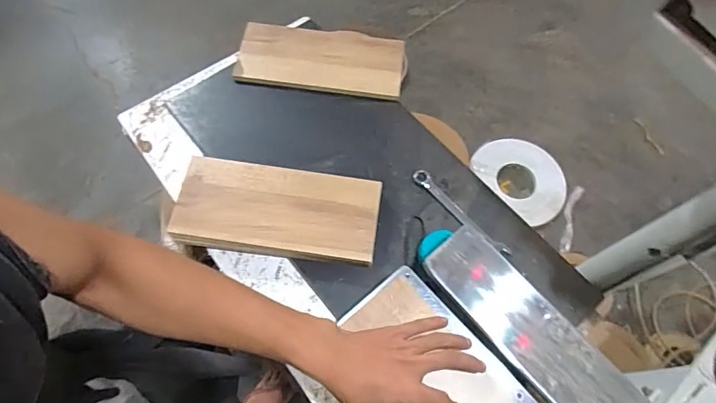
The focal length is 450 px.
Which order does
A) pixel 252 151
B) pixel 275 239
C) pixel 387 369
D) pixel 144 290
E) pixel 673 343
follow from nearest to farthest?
1. pixel 144 290
2. pixel 387 369
3. pixel 275 239
4. pixel 252 151
5. pixel 673 343

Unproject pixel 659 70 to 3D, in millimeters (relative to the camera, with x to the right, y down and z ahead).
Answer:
(1219, -531, 1822)

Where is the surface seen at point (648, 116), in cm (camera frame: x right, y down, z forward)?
(118.7, -34.7, 184.0)

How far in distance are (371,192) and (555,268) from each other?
306 mm

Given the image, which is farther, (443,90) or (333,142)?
(443,90)

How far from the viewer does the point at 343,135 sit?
0.773m

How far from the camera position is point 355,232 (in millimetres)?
659

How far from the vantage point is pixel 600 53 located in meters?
1.945

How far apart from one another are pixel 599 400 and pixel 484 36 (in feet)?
5.647

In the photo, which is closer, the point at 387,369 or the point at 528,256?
the point at 387,369

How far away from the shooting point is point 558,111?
2.000 m

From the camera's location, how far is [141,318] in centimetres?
42.3

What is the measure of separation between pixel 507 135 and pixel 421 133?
1105 mm

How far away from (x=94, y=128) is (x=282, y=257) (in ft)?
4.825

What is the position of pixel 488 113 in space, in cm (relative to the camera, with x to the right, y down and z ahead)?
(53.8, -36.2, 185.4)

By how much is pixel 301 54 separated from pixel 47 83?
1.559 metres

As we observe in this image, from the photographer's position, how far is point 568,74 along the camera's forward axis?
6.452 ft

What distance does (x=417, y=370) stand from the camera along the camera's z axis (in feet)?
1.573

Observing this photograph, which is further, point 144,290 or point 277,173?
point 277,173

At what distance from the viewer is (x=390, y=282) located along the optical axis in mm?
593

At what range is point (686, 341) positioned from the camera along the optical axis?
1.373m

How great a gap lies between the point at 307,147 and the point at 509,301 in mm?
402

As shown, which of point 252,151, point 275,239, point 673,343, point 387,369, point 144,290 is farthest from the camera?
point 673,343
